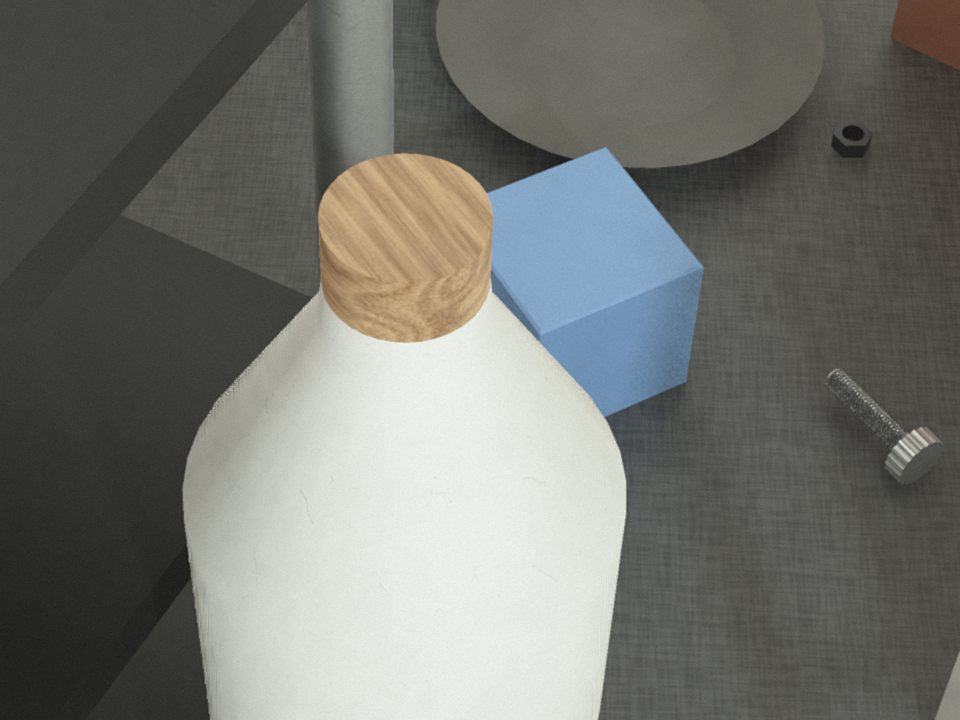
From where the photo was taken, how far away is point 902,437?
0.732 metres

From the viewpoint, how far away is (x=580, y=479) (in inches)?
16.77

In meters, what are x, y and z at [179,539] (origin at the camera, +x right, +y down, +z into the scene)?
(-0.071, 0.043, 0.533)

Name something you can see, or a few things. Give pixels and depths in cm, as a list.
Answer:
- nut (854, 133): 83.5 cm
- block (597, 278): 70.9 cm

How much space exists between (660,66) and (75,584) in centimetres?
40.2

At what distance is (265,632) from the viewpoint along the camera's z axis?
421mm

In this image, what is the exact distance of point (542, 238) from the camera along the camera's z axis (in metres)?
0.720

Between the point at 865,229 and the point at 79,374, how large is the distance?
0.346m

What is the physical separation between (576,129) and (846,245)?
0.107 m

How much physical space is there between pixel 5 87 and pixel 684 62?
0.458m

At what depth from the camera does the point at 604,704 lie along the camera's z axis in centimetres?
68.1

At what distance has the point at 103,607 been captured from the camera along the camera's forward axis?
52.0cm

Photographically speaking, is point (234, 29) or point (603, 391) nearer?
point (234, 29)

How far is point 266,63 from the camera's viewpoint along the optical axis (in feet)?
2.802

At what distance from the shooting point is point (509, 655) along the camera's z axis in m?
0.421

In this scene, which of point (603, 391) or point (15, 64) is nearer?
point (15, 64)

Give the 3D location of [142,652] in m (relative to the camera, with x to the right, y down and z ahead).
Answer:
(-0.101, 0.088, 0.671)

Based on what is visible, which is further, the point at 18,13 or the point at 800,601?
the point at 800,601
